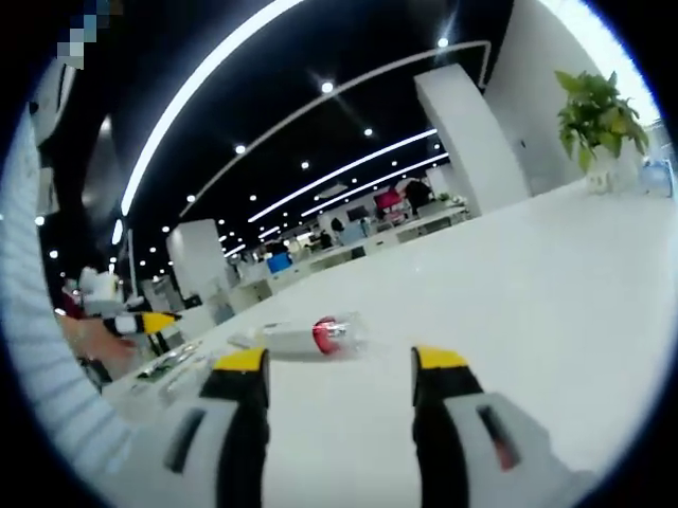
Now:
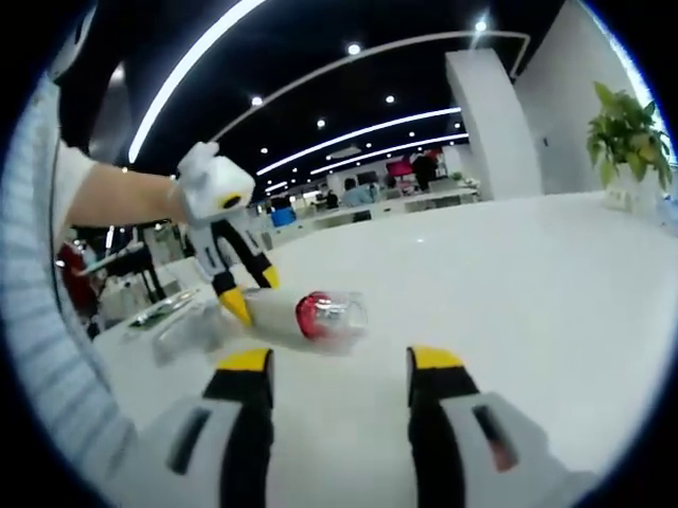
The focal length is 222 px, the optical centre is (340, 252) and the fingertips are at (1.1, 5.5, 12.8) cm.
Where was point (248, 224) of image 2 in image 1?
[246, 273]
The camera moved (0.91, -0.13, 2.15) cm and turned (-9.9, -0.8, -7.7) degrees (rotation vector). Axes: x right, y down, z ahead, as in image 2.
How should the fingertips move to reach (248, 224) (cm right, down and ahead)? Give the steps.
Match in image 1: (246, 273)
Lens distortion: too large to triangulate
Estimated depth ≈ 26.1 cm
Right of the camera ≈ -11.6 cm
Down from the camera ≈ -3.5 cm
From the fingertips = (right, down, depth) − fingertips = (-11.6, -3.5, 26.1) − (1.1, 5.5, 12.8) = (-12.7, -9.0, 13.3) cm
If I closed now, would that point be between the fingertips? no
